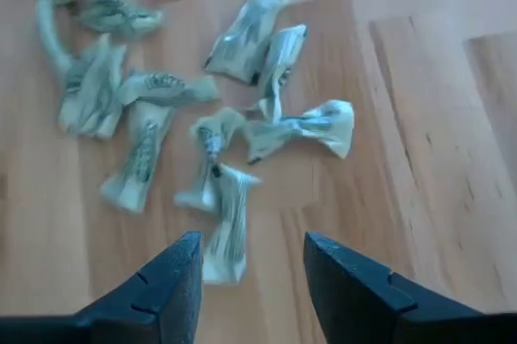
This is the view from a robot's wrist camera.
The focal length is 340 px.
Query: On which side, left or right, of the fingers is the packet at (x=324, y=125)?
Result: Right!
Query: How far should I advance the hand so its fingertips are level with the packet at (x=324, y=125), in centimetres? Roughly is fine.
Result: 7 centimetres.
